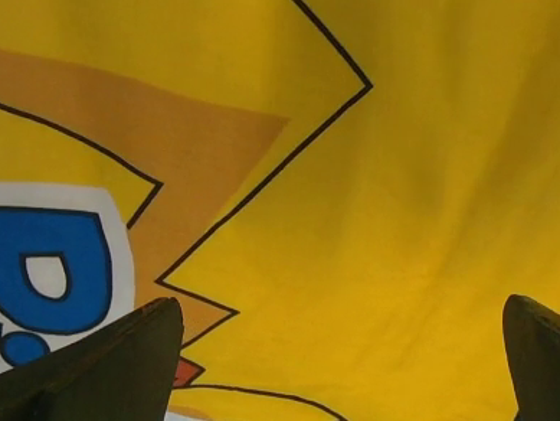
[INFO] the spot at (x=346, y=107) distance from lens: 16.1 centimetres.
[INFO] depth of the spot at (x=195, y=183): 17.5 centimetres.
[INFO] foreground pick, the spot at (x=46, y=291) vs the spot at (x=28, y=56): The spot at (x=28, y=56).
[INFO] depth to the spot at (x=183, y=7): 15.2 centimetres.
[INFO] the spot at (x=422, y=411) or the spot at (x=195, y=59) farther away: The spot at (x=422, y=411).
